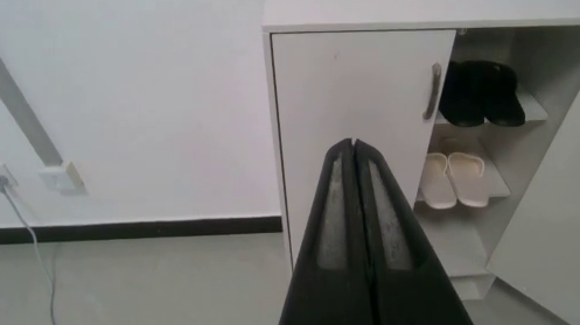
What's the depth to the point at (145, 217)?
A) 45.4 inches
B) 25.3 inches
A) 45.4 inches

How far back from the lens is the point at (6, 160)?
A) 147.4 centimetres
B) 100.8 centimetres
B) 100.8 centimetres

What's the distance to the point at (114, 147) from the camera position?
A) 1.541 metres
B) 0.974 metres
B) 0.974 metres

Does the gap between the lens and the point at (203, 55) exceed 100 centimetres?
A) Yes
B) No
B) No

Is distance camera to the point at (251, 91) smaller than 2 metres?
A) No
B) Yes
B) Yes

